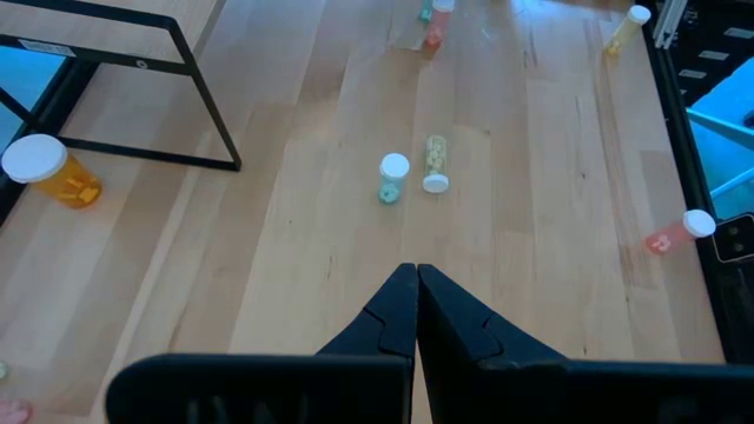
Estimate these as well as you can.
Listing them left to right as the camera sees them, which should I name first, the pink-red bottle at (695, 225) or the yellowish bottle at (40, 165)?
The yellowish bottle
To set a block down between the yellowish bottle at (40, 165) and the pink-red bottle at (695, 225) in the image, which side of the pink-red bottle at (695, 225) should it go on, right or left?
Left
